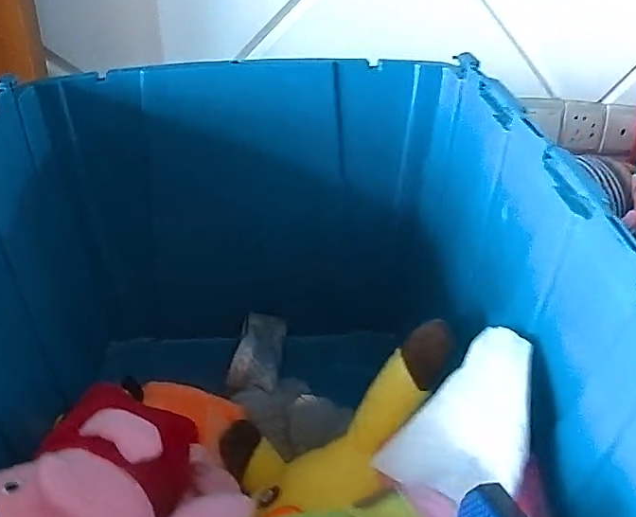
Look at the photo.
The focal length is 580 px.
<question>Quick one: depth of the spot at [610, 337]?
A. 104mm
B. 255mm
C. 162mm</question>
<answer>B. 255mm</answer>
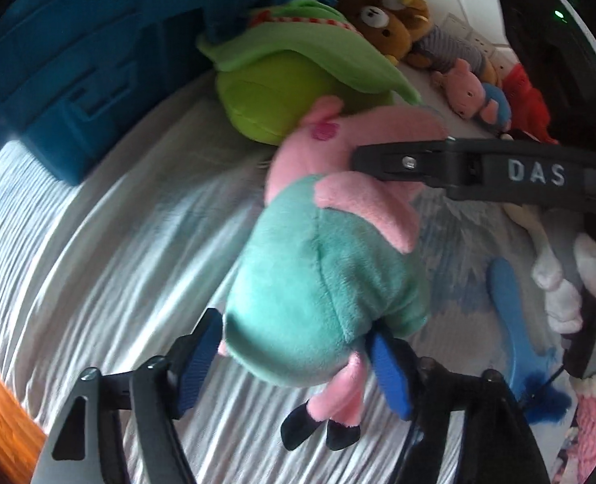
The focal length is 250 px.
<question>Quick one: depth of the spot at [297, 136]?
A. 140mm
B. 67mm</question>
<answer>A. 140mm</answer>
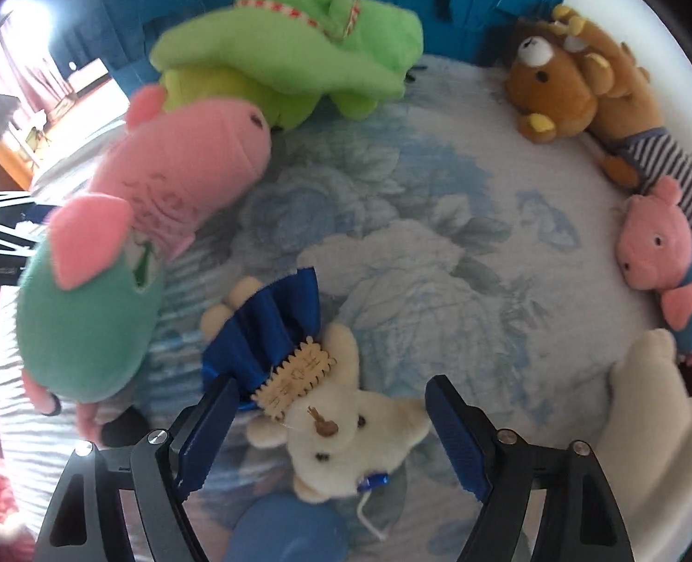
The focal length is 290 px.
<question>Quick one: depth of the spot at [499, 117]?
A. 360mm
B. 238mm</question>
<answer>B. 238mm</answer>
